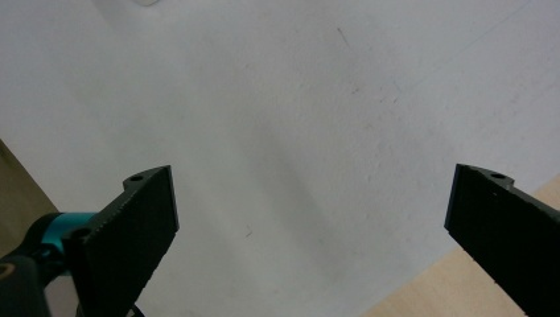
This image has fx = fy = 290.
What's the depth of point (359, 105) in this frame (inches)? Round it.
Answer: 8
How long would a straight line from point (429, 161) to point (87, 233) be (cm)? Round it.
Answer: 21
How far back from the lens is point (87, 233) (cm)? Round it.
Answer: 6
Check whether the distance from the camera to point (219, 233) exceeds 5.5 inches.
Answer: yes
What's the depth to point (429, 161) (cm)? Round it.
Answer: 21
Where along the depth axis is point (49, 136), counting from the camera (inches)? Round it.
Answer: 8
